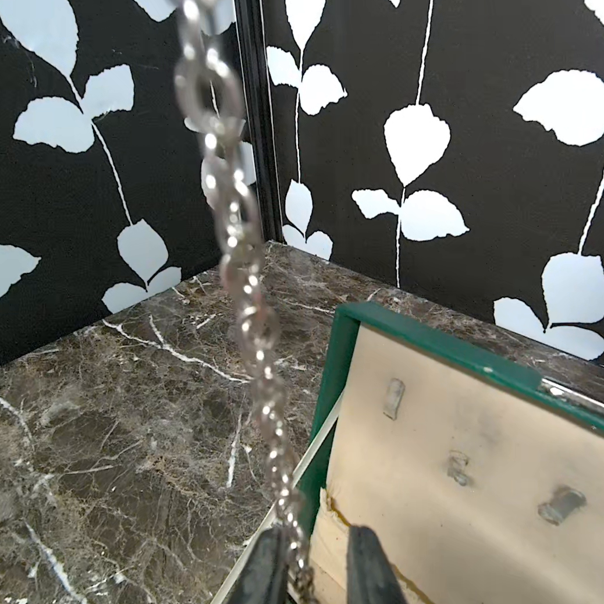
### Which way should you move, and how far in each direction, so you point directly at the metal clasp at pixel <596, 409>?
9.6 cm to the right and 0.3 cm up.

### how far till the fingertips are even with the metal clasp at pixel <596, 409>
4.4 cm.

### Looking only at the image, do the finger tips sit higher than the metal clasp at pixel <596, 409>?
No.

